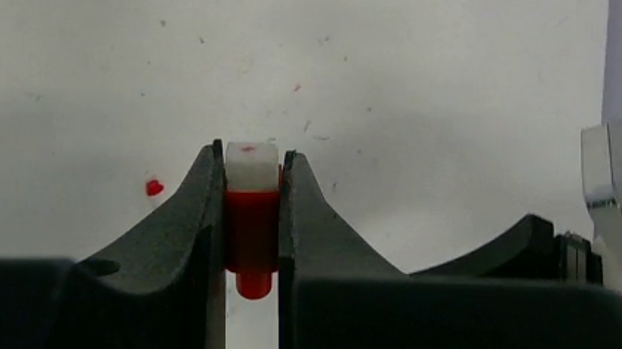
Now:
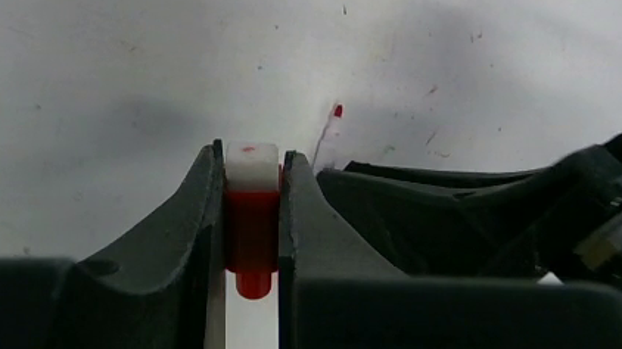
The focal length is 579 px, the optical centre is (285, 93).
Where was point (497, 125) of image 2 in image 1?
[365, 107]
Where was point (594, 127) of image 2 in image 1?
[461, 94]
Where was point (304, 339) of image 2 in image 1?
on the gripper
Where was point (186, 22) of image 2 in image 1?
[76, 72]
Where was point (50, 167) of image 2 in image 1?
out of view
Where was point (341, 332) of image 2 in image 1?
on the gripper
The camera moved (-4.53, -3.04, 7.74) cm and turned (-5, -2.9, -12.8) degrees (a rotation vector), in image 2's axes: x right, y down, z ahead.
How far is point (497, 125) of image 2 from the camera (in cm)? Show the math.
Match in image 1: (365, 107)
Lens distortion: small
Corrected for the turn = (365, 107) rotated by (5, 2.9, 12.8) degrees = (395, 78)
Parallax in x = 395 - 497 = -102 px
Pixels from centre = 395 - 285 = 110 px
Depth = (focal length * move right - pixels from centre * move ahead) / parallax = (579 * (-4.53) - 110 * 7.74) / (-102) = (-2622.87 - 851.4) / (-102) = -3474.27 / (-102) = 34.1 cm
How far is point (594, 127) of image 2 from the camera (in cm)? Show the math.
Match in image 1: (461, 94)
Lens distortion: small
Corrected for the turn = (461, 94) rotated by (5, 2.9, 12.8) degrees = (494, 86)
Parallax in x = 494 - 594 = -100 px
Pixels from centre = 494 - 285 = 209 px
Depth = (focal length * move right - pixels from centre * move ahead) / parallax = (579 * (-4.53) - 209 * 7.74) / (-100) = (-2622.87 - 1617.66) / (-100) = -4240.53 / (-100) = 42.4 cm
